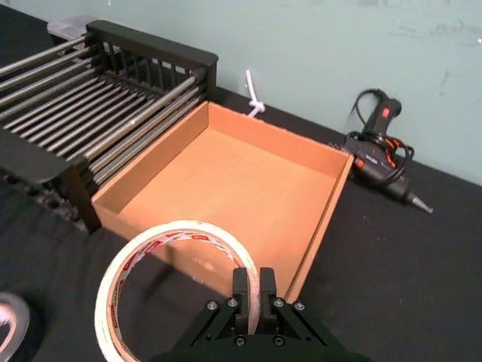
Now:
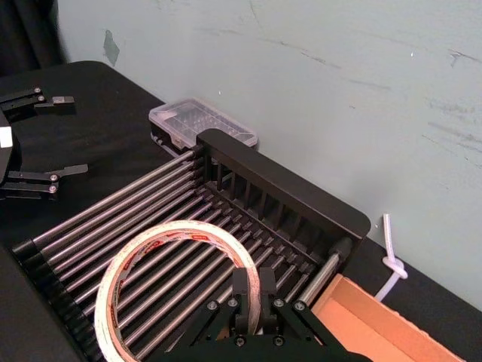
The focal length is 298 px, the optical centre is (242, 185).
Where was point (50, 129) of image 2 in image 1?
out of view
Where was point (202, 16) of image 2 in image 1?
out of view
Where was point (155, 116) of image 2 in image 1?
[53, 28]
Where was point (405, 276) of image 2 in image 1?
[263, 109]
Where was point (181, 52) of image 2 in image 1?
out of view
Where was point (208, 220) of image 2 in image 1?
[110, 94]
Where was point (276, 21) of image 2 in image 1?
out of view
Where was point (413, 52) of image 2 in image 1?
out of view
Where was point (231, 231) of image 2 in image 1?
[129, 98]
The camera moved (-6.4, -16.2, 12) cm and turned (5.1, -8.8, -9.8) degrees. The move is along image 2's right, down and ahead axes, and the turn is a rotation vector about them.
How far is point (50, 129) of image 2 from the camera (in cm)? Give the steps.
Match in image 1: out of view, so can't triangulate
Estimated depth: about 48.4 cm
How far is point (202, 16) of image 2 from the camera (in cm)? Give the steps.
Match in image 1: out of view, so can't triangulate
Estimated depth: about 40.2 cm
